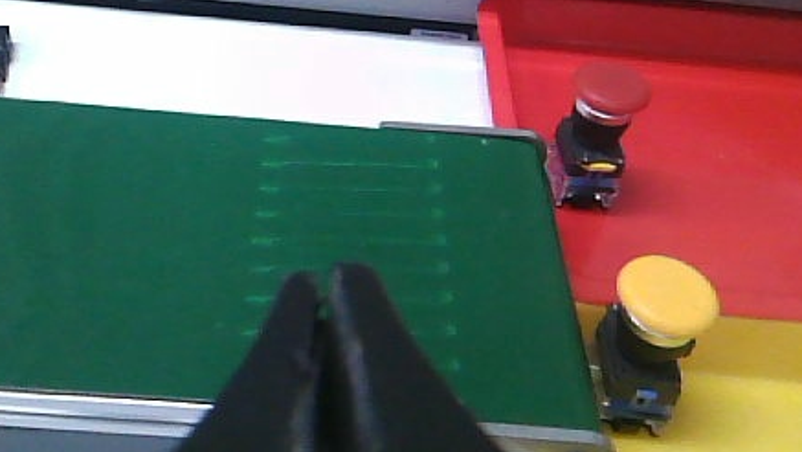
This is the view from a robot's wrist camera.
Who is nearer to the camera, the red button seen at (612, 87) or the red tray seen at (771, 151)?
red button
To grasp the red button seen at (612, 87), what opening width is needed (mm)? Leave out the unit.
36
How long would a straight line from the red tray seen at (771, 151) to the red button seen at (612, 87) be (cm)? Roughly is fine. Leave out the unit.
15
